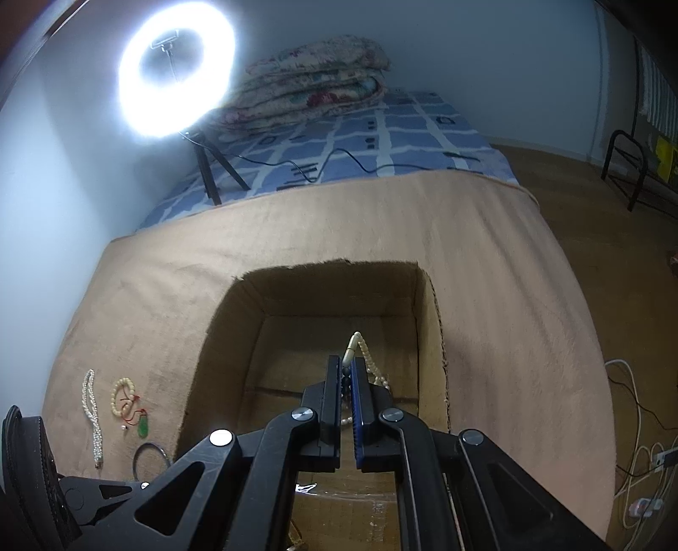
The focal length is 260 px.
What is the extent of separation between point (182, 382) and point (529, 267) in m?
0.42

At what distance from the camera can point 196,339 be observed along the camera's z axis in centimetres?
27.7

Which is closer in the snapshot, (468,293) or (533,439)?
(533,439)

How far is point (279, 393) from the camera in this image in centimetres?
21.4

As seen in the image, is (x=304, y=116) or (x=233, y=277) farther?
(x=304, y=116)

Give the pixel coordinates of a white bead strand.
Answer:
(92, 413)

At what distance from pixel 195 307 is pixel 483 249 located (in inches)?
14.53

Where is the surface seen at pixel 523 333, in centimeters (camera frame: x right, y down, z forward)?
(17.4, 3.7, 20.2)

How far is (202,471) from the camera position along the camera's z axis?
52 millimetres

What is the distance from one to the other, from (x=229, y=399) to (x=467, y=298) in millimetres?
243

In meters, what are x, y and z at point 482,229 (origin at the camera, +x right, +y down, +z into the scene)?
(0.180, -0.084, 0.291)

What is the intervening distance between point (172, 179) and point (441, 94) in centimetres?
135.1

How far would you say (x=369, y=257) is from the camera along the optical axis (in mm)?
299

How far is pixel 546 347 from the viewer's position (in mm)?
187

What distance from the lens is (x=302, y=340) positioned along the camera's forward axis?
242 mm

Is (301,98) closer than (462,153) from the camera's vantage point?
No

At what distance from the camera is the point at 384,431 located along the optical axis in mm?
73

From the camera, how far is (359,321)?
243 mm
